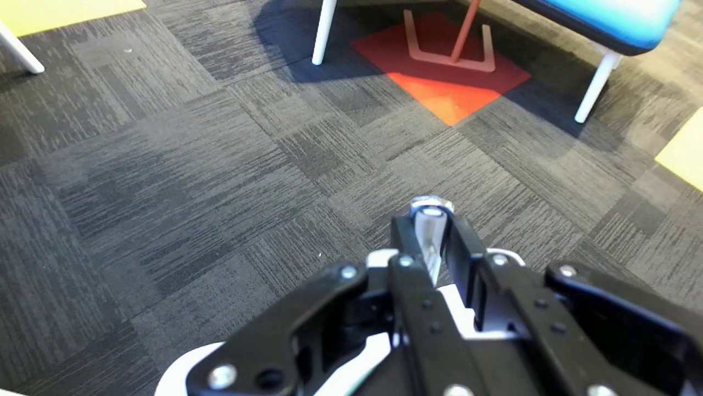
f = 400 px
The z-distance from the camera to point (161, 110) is 1.4 meters.
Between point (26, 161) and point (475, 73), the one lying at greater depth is point (475, 73).
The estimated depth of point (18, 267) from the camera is 1.0 meters.
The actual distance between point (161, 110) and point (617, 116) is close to 2.0 meters.
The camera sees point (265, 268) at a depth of 1.1 meters.
